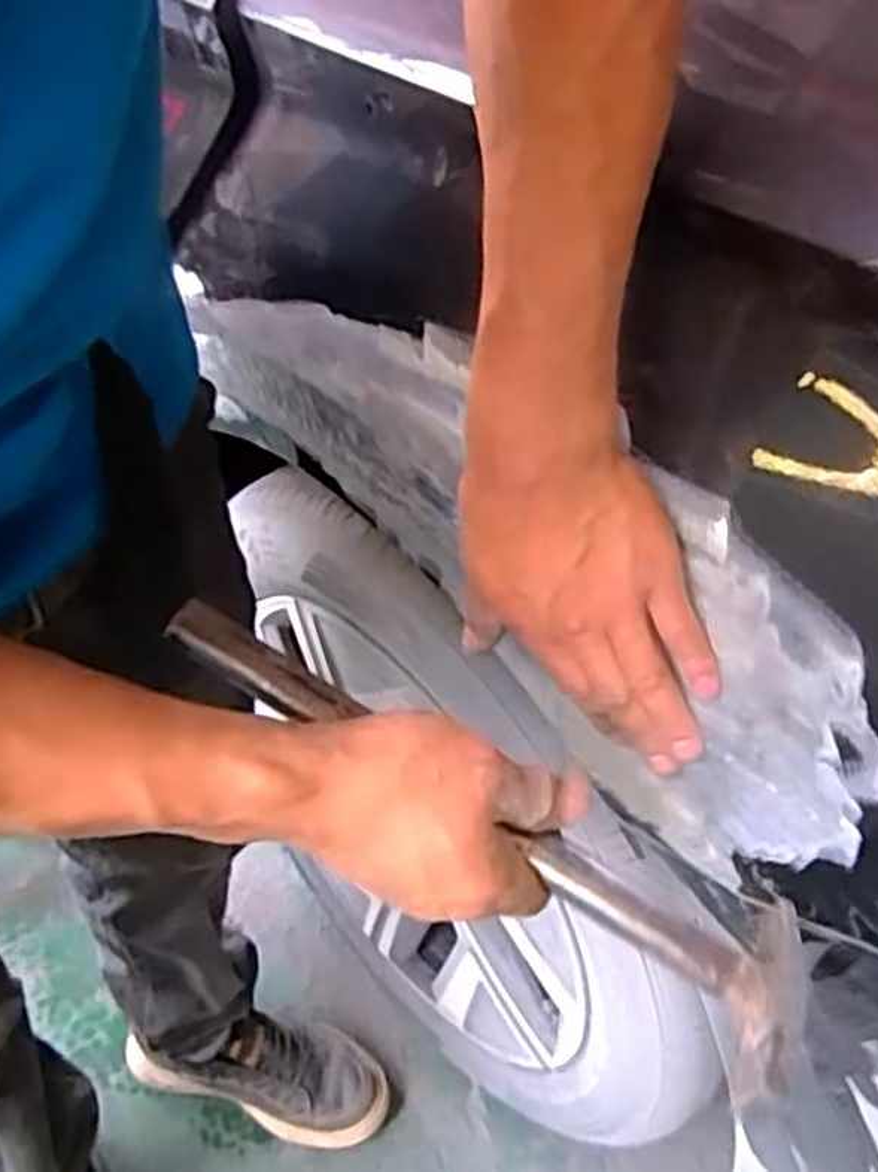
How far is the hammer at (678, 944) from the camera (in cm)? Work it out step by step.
Edge pixels: (194, 600), (787, 1093)
Actual size parallel to the image plane ≈ 31.7 cm
Size in pixels = √((787 − 194)² + (1093 − 600)²) = 771 px
Focal length ≈ 1020 px
Depth = focal length × actual size / size in pixels = 1020 × 31.7 / 771 = 41.9 cm
